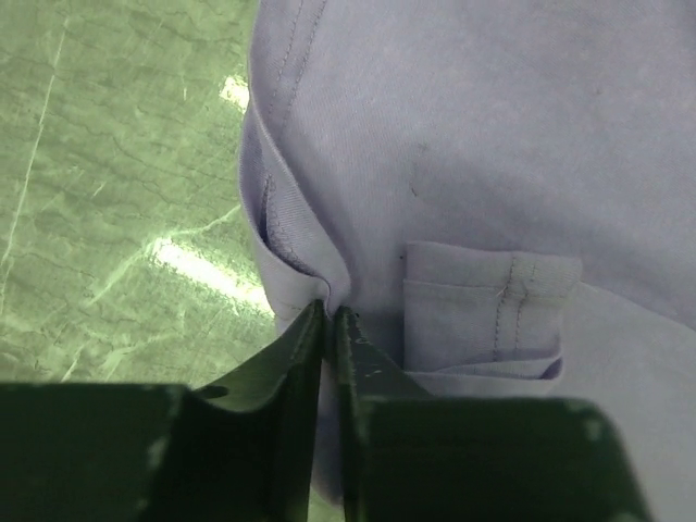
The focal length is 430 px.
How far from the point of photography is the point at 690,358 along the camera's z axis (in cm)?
14.9

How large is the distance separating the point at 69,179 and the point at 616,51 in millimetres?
187

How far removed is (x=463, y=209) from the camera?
5.63 inches

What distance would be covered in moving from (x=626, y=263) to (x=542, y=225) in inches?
1.28

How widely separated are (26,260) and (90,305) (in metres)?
0.028

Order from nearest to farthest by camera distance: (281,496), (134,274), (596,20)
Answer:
(281,496)
(596,20)
(134,274)

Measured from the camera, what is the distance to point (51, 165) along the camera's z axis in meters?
0.147

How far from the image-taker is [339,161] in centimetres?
14.2

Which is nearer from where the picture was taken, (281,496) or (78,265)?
(281,496)

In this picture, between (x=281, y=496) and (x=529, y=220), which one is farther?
(x=529, y=220)

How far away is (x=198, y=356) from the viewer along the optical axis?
0.521 ft

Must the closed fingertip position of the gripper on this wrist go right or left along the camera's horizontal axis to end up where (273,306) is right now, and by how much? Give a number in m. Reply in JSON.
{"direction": "left", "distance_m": 0.020}

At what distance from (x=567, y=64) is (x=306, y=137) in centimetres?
8.7

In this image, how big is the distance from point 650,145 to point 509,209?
0.162 feet

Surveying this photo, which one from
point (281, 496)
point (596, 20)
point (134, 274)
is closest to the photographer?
point (281, 496)

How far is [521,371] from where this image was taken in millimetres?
147

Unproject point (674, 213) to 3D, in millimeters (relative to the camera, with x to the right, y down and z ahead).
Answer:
(109, -17, 140)

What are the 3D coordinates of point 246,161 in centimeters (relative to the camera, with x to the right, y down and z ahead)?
(-3.4, -3.4, 14.3)

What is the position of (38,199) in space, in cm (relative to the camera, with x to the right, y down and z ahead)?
(-11.0, -2.3, 15.0)

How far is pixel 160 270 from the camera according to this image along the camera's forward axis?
15.3 cm

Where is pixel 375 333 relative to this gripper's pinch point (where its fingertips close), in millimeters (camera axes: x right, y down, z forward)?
(16, 7, 3)

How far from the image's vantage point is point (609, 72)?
13.4 cm

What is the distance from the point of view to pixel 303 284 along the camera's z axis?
0.145 meters

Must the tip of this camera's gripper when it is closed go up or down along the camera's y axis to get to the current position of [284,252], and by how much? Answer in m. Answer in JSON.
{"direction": "up", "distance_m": 0.021}

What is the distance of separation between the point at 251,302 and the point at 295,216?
0.119 feet

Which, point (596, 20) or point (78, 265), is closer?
point (596, 20)

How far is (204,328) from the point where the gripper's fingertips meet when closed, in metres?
0.047
